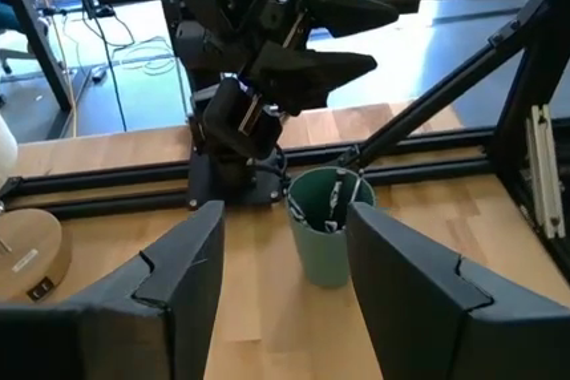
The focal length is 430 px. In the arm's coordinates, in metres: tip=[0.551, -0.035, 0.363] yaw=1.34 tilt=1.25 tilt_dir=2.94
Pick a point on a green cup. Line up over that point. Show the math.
Green cup: at (322, 246)
Going straight down, the gripper lands: below the picture
Error right in the picture ≈ 0.038 m
Error up in the picture ≈ 0.187 m
Picture right, in the arm's axes = (cos(yaw), sin(yaw)) = (cos(1.34), sin(1.34)) = (0.229, 0.973)
Picture up, in the arm's axes = (-sin(yaw), cos(yaw)) = (-0.973, 0.229)
Move = error right × picture right + error up × picture up = 0.038 × (0.229, 0.973) + 0.187 × (-0.973, 0.229) = (-0.173, 0.080) m
New position = tip + move = (0.551, -0.035) + (-0.173, 0.080) = (0.378, 0.045) m
Length of the move = √((-0.173)² + 0.080²) = 0.191 m
Lined up before the move (within 0.02 m)? 0.191 ≥ 0.02, so no
